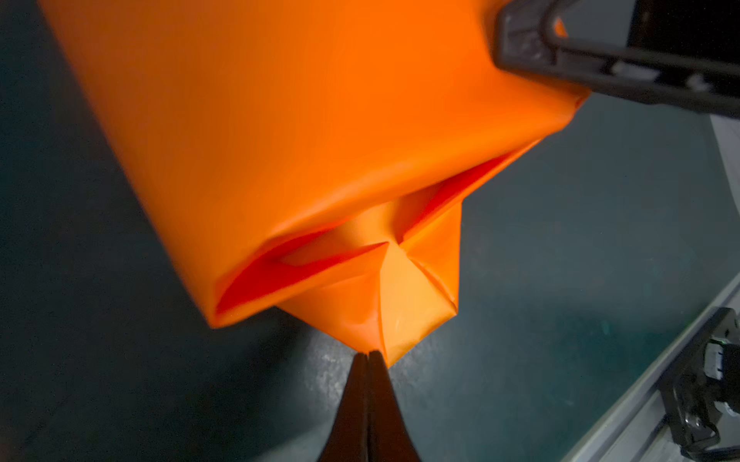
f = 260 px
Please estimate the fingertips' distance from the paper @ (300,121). 82 mm
